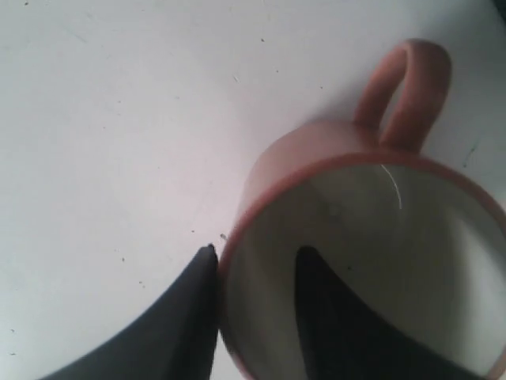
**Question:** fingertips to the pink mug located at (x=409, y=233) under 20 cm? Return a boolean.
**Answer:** true

